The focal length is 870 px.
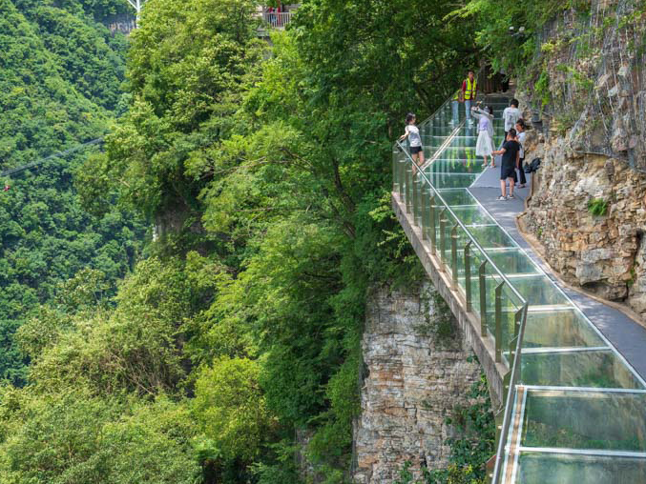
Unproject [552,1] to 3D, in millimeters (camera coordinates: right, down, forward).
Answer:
(3282, -3451, 12421)

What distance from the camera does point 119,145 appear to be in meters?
36.5

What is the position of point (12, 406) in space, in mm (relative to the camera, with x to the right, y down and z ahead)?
(-10143, 5403, 29019)

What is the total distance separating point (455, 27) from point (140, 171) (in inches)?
783

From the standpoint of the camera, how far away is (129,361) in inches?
1212

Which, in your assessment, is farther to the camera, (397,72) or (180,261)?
(180,261)

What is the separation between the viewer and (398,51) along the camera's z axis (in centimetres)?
1750

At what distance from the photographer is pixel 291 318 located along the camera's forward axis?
20732 mm

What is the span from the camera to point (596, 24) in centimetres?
1087

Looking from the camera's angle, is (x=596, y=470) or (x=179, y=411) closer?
(x=596, y=470)

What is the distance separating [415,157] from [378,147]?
1.98m

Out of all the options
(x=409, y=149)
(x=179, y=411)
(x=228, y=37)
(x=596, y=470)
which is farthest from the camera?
(x=228, y=37)

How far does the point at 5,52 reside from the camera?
244ft

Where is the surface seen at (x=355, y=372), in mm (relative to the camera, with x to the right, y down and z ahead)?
(715, 2861, 19061)

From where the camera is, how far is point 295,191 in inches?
806

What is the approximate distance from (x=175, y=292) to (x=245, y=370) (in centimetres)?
862

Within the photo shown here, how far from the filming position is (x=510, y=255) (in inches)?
367

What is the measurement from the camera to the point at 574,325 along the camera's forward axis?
27.0 ft

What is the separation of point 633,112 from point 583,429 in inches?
182

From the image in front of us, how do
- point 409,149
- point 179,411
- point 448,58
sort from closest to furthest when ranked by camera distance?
point 409,149
point 448,58
point 179,411

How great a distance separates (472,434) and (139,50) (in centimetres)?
2868

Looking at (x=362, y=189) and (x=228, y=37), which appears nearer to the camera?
(x=362, y=189)

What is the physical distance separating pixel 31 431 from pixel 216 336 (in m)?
6.73
